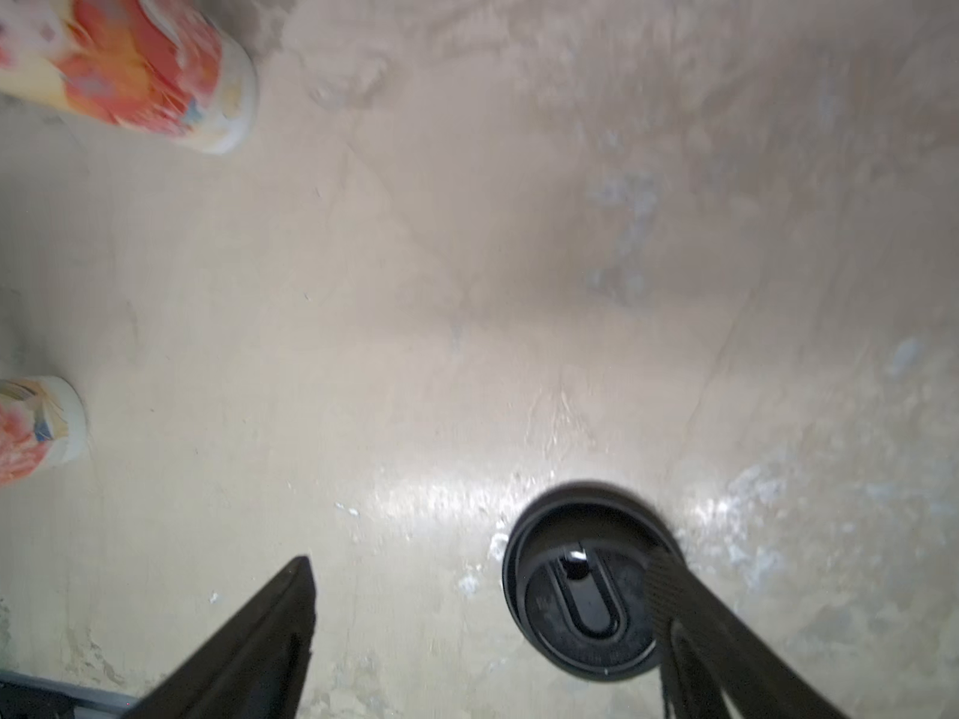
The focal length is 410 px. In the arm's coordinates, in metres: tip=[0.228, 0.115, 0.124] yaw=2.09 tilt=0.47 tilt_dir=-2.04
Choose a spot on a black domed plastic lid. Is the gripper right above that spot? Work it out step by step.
Black domed plastic lid: pixel (584, 537)
Going straight down, the gripper lands at: (547, 444)
Error right in the image ≈ 0.020 m
Error up in the image ≈ -0.034 m
Image right, in the arm's axes = (cos(yaw), sin(yaw)) = (cos(2.09), sin(2.09)) = (-0.496, 0.868)
Image up, in the arm's axes = (-sin(yaw), cos(yaw)) = (-0.868, -0.496)
Move = error right × image right + error up × image up = 0.020 × (-0.496, 0.868) + (-0.034) × (-0.868, -0.496) = (0.020, 0.034) m
Goal = tip + move = (0.228, 0.115) + (0.020, 0.034) = (0.248, 0.149) m
Distance to move = √(0.020² + 0.034²) = 0.039 m
Lined up (within 0.02 m)? 0.039 ≥ 0.02, so no
